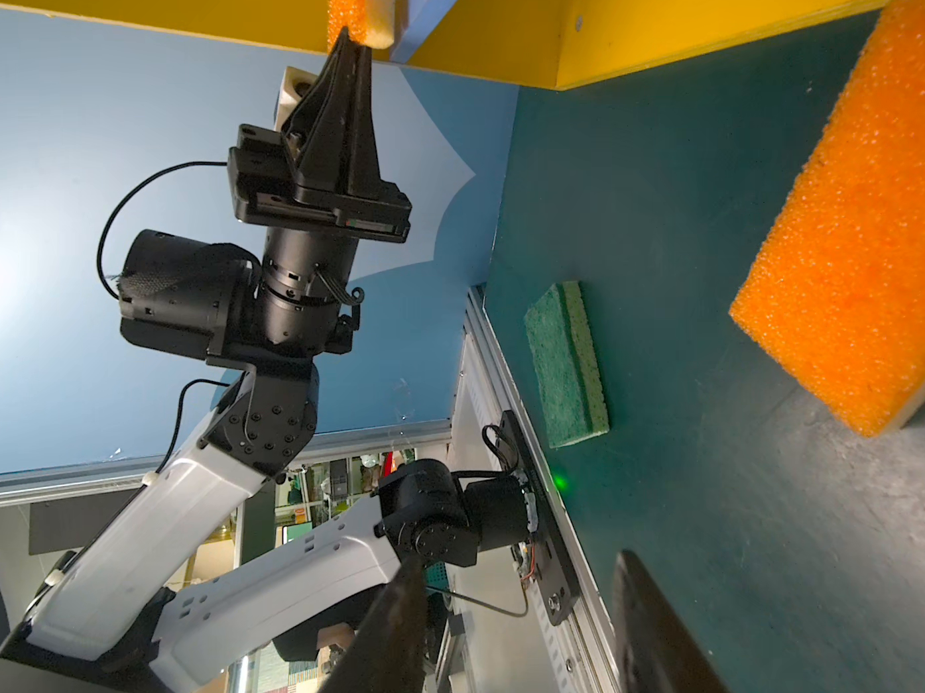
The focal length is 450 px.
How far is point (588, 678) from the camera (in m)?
0.376
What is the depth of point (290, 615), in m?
0.375
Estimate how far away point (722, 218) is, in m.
0.227
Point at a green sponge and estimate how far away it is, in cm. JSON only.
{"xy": [556, 324], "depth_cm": 36.0}
